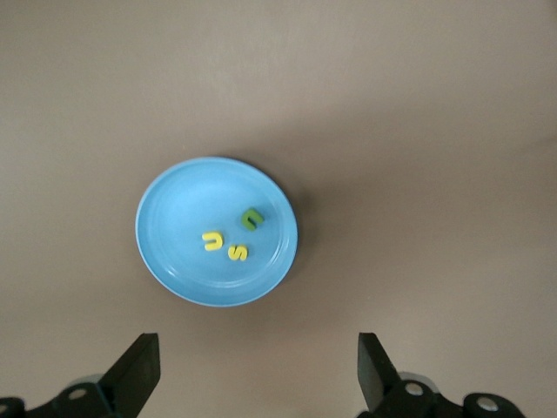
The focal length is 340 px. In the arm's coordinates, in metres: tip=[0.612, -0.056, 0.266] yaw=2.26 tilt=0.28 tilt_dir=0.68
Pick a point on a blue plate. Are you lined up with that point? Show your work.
Blue plate: pixel (204, 195)
Where the gripper would land: (272, 189)
Offset right in the image ~ -0.085 m
Offset up in the image ~ -0.010 m
Image right, in the arm's axes = (cos(yaw), sin(yaw)) = (cos(2.26), sin(2.26)) = (-0.636, 0.772)
Image up, in the arm's axes = (-sin(yaw), cos(yaw)) = (-0.772, -0.636)
Move = offset right * image right + offset up * image up = -0.085 * (-0.636, 0.772) + (-0.010) * (-0.772, -0.636) = (0.062, -0.059) m
Goal = tip + move = (0.612, -0.056) + (0.062, -0.059) = (0.674, -0.115) m
Distance to move = sqrt(0.062**2 + (-0.059)**2) = 0.086 m
Lined up (within 0.02 m)? 0.086 >= 0.02, so no
